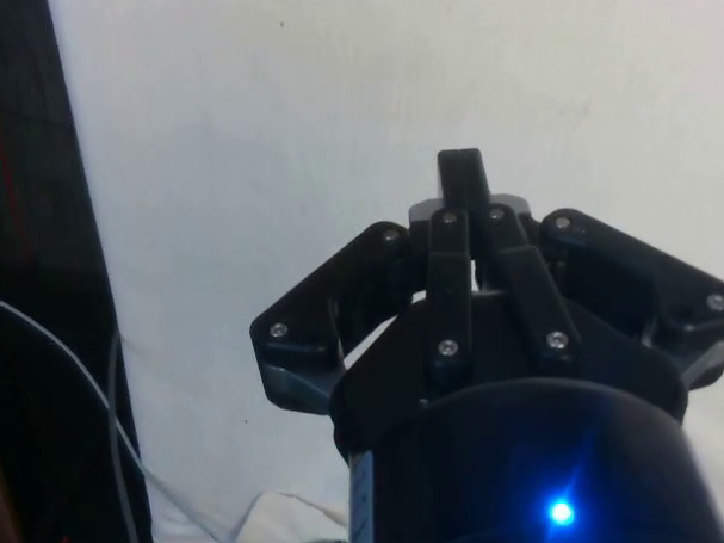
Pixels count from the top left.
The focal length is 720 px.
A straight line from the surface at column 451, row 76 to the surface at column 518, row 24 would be 58 mm long.
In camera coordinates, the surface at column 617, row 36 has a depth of 514 mm.
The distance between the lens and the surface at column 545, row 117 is 551 mm.
